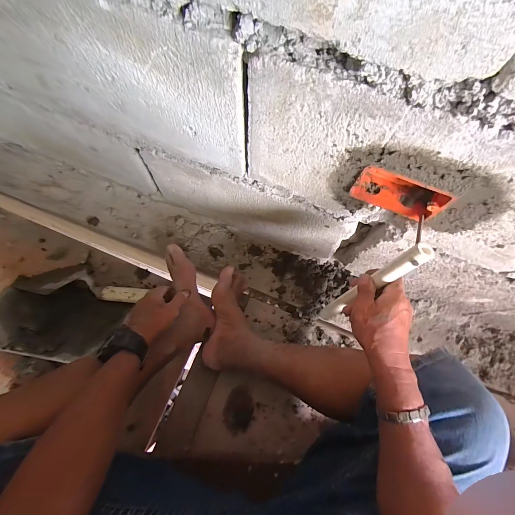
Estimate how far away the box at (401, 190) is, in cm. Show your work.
Edges: (355, 180), (442, 211)
Physical size ~ 11.5 cm
Size in pixels = sqrt((442 - 355)**2 + (211 - 180)**2) = 92 px
Focal length ~ 280 px
Distance from the camera = focal length * physical size / size in pixels = 280 * 11.5 / 92 = 35.0 cm
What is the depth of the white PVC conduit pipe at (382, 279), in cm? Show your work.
Edges: (318, 315), (432, 248)
Physical size ~ 18.9 cm
Size in pixels = sqrt((432 - 318)**2 + (315 - 248)**2) = 132 px
Distance from the camera = focal length * physical size / size in pixels = 280 * 18.9 / 132 = 40.1 cm
